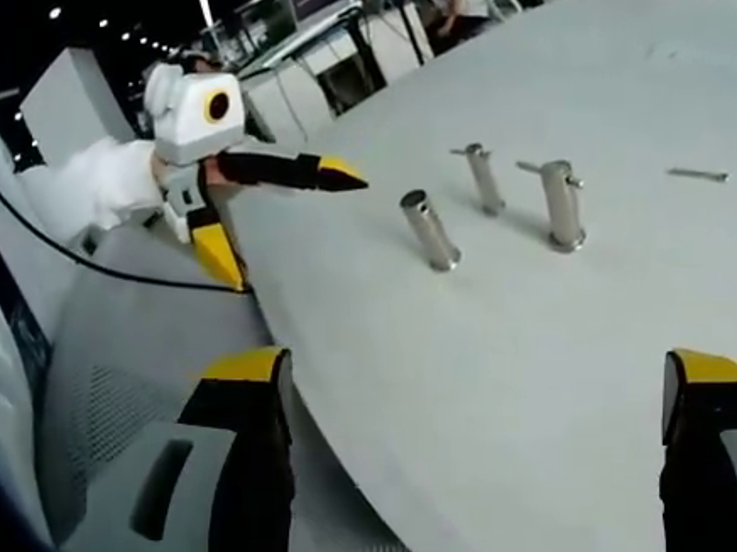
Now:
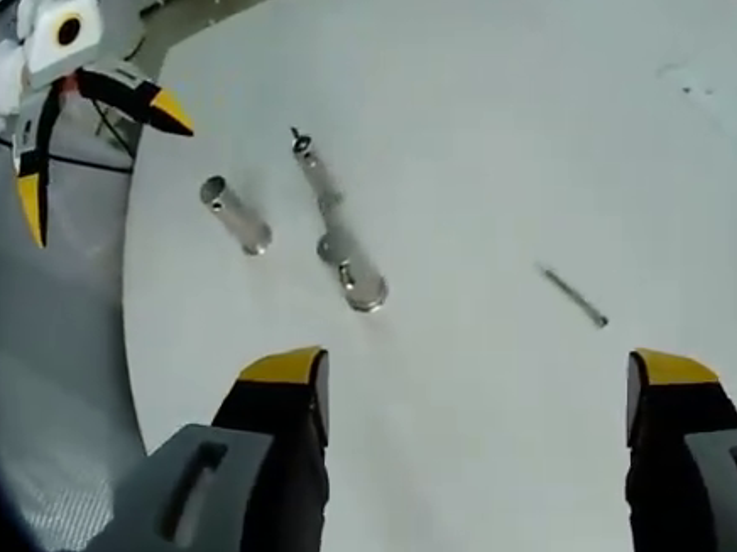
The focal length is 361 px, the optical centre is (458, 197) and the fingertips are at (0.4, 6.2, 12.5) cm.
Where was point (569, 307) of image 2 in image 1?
[698, 182]
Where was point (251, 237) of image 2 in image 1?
[444, 252]
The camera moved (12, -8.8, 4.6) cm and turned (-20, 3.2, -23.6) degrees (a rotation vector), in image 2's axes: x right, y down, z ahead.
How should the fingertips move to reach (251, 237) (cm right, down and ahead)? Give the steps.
Same point in image 1: (444, 252)
Lens distortion: too large to triangulate
Estimated depth ~ 20.6 cm
Right of the camera ~ -13.5 cm
Down from the camera ~ 2.6 cm
From the fingertips = (right, down, depth) - fingertips = (-13.5, 2.6, 20.6) - (0.4, 6.2, 12.5) = (-13.9, -3.6, 8.1) cm
Would closing now pinch that exact spot? no
